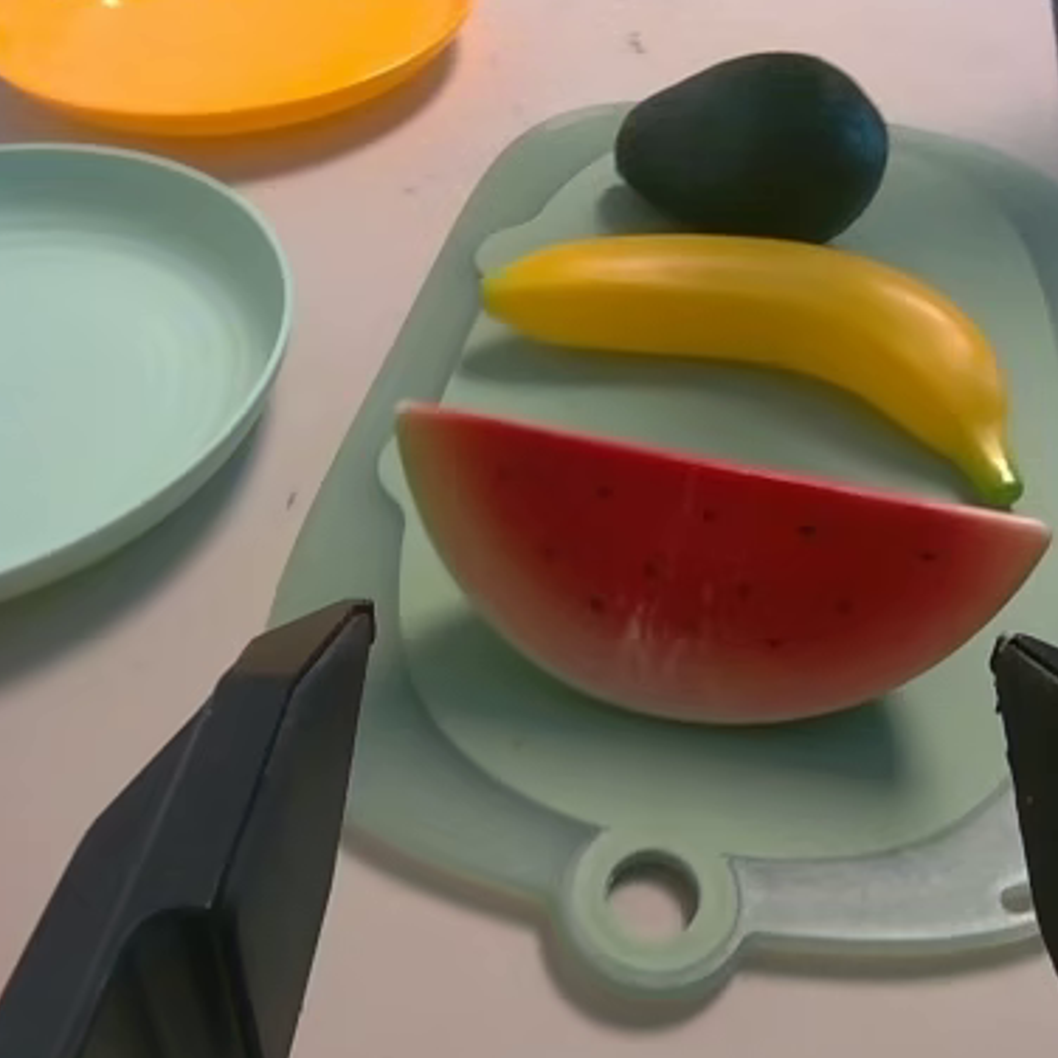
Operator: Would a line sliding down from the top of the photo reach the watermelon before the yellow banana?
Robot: no
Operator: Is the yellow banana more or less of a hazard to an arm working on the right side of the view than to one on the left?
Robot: more
